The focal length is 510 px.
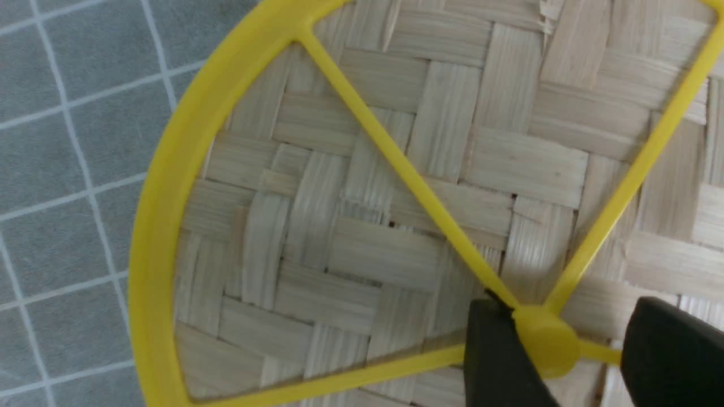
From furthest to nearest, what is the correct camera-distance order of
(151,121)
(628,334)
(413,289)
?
(151,121), (413,289), (628,334)

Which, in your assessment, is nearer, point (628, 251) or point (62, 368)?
point (628, 251)

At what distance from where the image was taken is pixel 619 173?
0.450 feet

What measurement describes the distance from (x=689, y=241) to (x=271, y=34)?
0.415ft

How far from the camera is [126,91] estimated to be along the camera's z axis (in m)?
0.22

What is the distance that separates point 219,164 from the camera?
15.0 cm

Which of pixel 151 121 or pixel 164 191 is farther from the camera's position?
pixel 151 121

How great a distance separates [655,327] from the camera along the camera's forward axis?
105 millimetres

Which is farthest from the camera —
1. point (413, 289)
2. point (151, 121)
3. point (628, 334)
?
point (151, 121)

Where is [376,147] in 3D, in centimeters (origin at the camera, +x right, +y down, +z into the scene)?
(0.3, -1.7, 14.2)

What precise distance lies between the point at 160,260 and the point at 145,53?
0.11m

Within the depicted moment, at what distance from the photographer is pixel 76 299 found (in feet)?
0.76

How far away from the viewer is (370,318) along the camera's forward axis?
0.468 ft

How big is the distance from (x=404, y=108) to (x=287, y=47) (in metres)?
0.04

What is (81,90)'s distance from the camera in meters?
0.23

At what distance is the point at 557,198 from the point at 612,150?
1.9 cm

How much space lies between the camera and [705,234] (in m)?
0.14

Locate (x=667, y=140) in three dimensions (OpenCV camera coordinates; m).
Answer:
(0.080, -0.018, 0.135)

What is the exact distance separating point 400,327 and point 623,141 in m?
0.08

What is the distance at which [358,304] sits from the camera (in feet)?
0.47

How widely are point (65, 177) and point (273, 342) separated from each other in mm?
145

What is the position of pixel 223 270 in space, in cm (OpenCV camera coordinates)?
(-4.1, 1.8, 14.9)

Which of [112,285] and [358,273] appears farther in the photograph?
[112,285]
